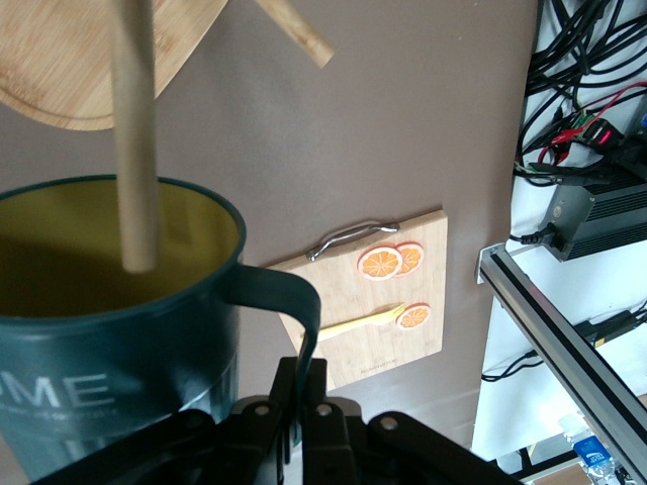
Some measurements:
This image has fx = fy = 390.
The spot at pixel (163, 113) and the spot at pixel (33, 248): which is further from the camera? The spot at pixel (163, 113) is deeper.
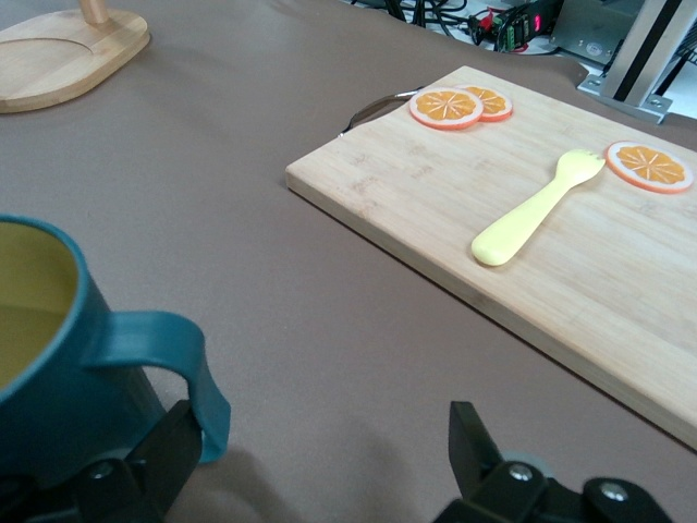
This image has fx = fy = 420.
The spot at pixel (148, 289) and the spot at pixel (19, 344): which is further from the camera? The spot at pixel (148, 289) is deeper.
